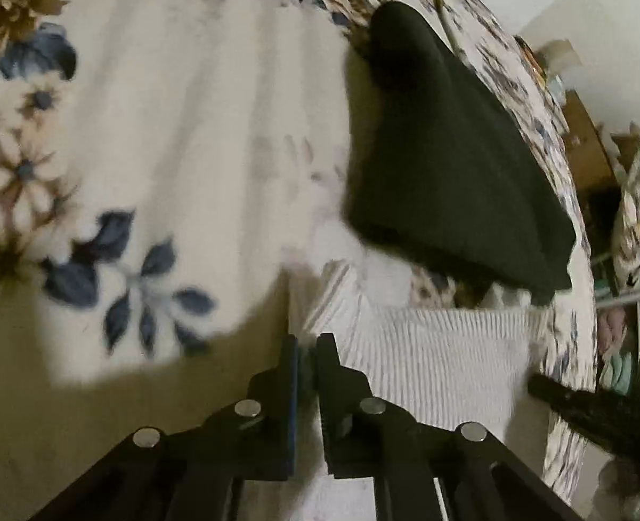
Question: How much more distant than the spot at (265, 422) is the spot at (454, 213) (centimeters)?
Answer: 11.3

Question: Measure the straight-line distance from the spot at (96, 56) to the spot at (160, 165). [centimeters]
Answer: 8.2

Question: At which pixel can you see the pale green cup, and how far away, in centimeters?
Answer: No pale green cup in this image

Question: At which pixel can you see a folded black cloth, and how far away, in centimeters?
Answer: (452, 162), 19.9 cm

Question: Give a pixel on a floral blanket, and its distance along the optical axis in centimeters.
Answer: (170, 70), 14.4 cm

